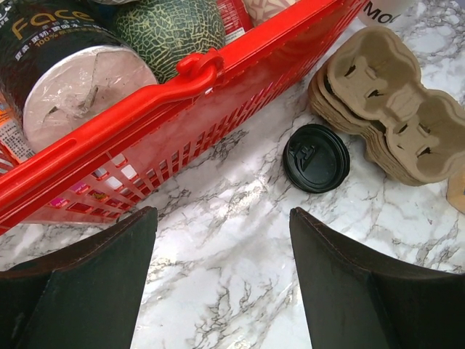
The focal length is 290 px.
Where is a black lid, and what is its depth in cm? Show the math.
Position in the image: (315, 156)
Edge pixels: (290, 138), (341, 181)
Size in the image = √((341 - 290)² + (181 - 138)²) = 67 px
True size ≈ 9.0 cm
Depth = focal length · true size / size in the image = 290 · 9.0 / 67 = 39.0 cm
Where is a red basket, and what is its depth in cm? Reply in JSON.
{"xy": [150, 126], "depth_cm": 15.2}
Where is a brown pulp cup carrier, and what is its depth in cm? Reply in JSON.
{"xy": [373, 70], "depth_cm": 39.4}
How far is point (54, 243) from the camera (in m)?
0.33
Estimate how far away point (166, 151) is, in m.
0.25
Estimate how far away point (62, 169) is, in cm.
12.7
